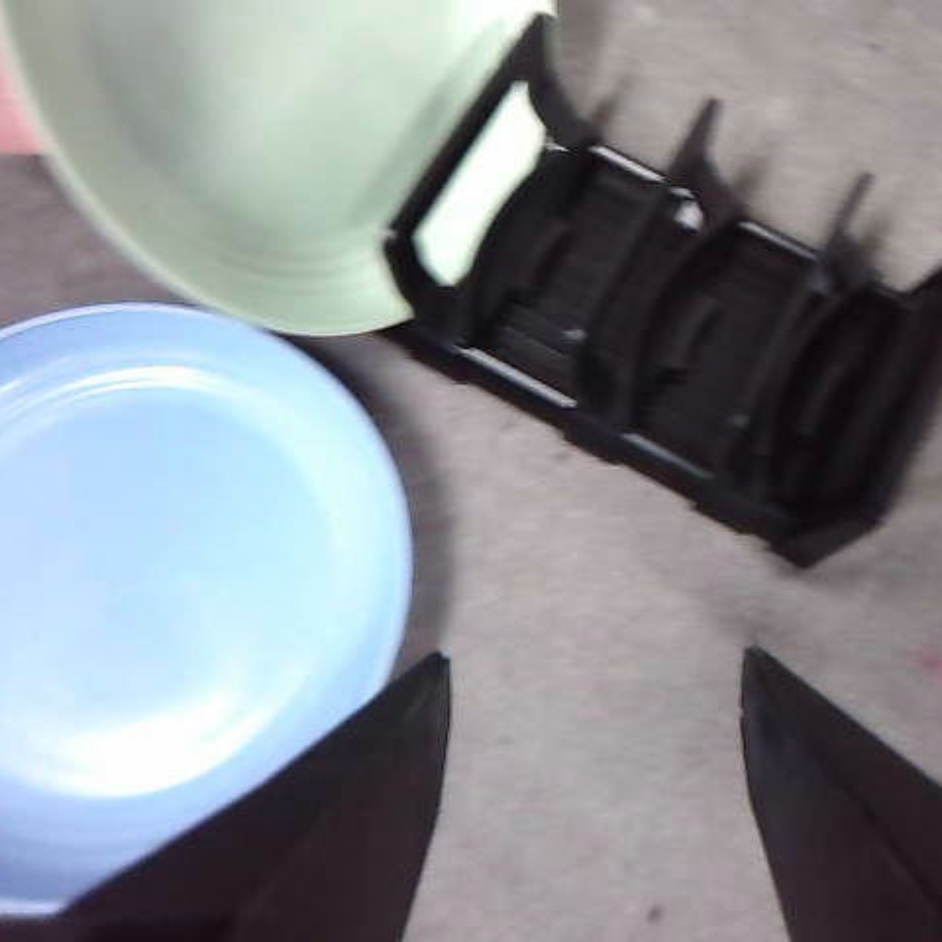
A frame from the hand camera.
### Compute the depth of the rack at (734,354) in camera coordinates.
35.3 centimeters.

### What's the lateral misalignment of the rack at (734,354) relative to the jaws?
Right by 5.6 centimeters.

